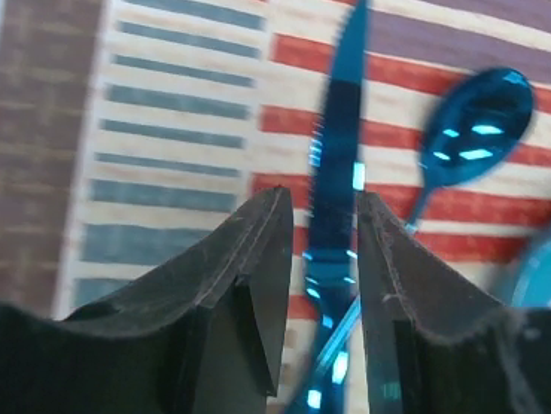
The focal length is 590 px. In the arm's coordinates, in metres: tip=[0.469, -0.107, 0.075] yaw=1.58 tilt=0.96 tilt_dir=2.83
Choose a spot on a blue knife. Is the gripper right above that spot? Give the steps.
Blue knife: at (329, 285)
Spot straight below the gripper: (234, 189)
Offset right in the image ≈ 0.037 m
Offset up in the image ≈ -0.036 m
Image right, in the arm's axes = (cos(yaw), sin(yaw)) = (cos(1.58), sin(1.58)) = (-0.009, 1.000)
Image up, in the arm's axes = (-sin(yaw), cos(yaw)) = (-1.000, -0.009)
Move = offset right × image right + offset up × image up = 0.037 × (-0.009, 1.000) + (-0.036) × (-1.000, -0.009) = (0.036, 0.037) m
New position = tip + move = (0.469, -0.107) + (0.036, 0.037) = (0.505, -0.070) m
Distance to move = √(0.036² + 0.037²) = 0.052 m
Lined up (within 0.02 m)? 0.052 ≥ 0.02, so no
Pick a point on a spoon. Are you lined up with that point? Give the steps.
Spoon: at (478, 121)
Spot straight below the gripper: (234, 189)
Offset right in the image ≈ 0.088 m
Offset up in the image ≈ 0.026 m
Image right, in the arm's axes = (cos(yaw), sin(yaw)) = (cos(1.58), sin(1.58)) = (-0.009, 1.000)
Image up, in the arm's axes = (-sin(yaw), cos(yaw)) = (-1.000, -0.009)
Move = offset right × image right + offset up × image up = 0.088 × (-0.009, 1.000) + 0.026 × (-1.000, -0.009) = (-0.027, 0.088) m
New position = tip + move = (0.469, -0.107) + (-0.027, 0.088) = (0.442, -0.019) m
Distance to move = √((-0.027)² + 0.088²) = 0.092 m
Lined up (within 0.02 m)? 0.092 ≥ 0.02, so no
